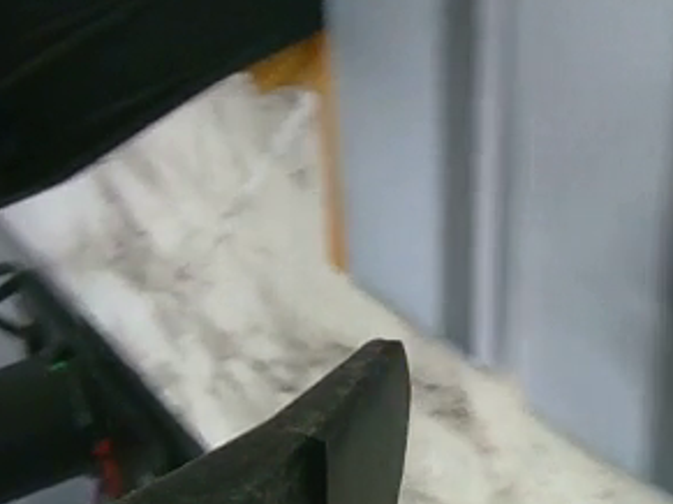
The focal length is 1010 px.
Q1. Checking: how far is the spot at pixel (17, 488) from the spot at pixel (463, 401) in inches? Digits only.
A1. 13

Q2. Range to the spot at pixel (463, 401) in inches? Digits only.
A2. 10

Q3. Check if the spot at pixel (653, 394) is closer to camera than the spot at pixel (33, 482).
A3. yes

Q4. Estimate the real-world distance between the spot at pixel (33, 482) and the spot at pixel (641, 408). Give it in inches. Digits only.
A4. 16

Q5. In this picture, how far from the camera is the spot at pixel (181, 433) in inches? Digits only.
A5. 18

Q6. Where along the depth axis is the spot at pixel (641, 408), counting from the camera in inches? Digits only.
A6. 7

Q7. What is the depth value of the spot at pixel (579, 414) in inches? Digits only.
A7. 7

